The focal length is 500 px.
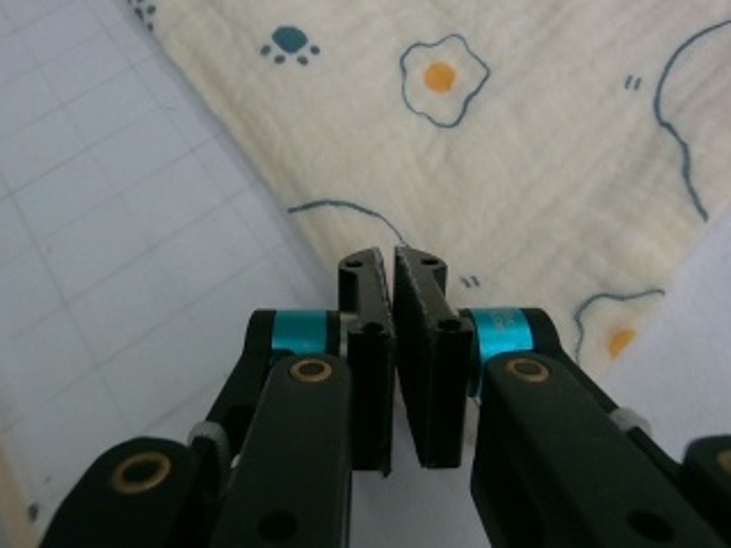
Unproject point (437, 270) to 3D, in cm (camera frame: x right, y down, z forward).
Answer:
(1.3, -0.1, 9.1)

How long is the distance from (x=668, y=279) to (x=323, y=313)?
87mm

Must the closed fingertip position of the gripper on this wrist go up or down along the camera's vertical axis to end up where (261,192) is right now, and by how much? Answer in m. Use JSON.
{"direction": "up", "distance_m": 0.028}

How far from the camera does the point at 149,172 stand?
0.436 feet

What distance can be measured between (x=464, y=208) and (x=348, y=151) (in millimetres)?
35

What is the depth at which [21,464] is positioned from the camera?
4.11 inches

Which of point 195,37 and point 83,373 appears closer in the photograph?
point 83,373

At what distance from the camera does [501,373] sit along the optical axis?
0.07 m

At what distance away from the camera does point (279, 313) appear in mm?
84

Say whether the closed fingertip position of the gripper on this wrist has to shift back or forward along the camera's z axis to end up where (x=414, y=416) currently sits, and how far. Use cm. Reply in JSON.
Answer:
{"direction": "back", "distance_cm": 2.8}

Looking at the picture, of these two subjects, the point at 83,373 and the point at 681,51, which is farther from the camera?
the point at 681,51

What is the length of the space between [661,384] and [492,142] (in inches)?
2.80

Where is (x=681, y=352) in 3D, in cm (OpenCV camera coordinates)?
(7.0, 1.8, 11.4)

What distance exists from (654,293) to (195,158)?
0.12m

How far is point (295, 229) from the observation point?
0.13 meters

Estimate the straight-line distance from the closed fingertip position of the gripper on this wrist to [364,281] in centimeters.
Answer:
2.3

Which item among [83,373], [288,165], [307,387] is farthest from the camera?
[288,165]

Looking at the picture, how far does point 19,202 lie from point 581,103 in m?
0.16

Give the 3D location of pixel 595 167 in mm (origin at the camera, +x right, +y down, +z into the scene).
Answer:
(60, -28, 133)

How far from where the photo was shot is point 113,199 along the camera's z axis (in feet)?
0.42

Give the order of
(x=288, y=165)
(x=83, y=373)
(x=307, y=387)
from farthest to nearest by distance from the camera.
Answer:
1. (x=288, y=165)
2. (x=83, y=373)
3. (x=307, y=387)

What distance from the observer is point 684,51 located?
14.7 centimetres

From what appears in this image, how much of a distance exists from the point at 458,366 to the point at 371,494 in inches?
1.71

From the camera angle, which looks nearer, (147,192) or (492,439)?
(492,439)

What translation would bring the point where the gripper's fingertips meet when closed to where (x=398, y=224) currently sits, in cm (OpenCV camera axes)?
(0.6, -1.9, 1.4)

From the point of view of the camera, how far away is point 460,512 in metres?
0.10

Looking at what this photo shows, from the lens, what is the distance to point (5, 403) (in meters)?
0.11
